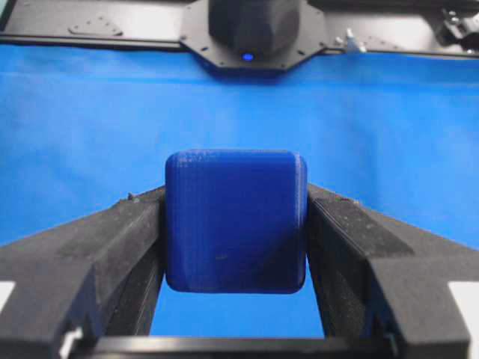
Measured across, the blue block comes to 4cm.
Seen from the camera, the blue block lies at a depth of 14cm.
